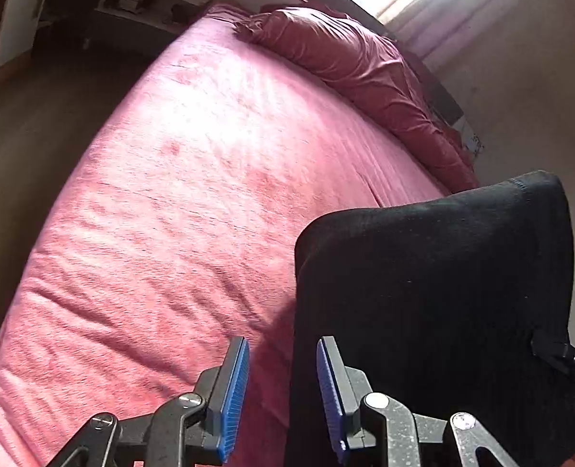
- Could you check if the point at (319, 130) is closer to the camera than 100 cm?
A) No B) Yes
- B
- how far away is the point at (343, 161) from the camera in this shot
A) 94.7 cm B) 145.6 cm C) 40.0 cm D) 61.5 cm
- D
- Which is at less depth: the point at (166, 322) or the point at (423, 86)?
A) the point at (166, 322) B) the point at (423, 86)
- A
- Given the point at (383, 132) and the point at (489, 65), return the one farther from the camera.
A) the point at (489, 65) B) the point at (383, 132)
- A
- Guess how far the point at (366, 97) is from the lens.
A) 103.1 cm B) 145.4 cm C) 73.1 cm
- A
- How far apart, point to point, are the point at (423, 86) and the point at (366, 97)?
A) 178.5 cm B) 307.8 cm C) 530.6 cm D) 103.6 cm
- D
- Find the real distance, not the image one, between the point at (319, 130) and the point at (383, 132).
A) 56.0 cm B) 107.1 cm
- A
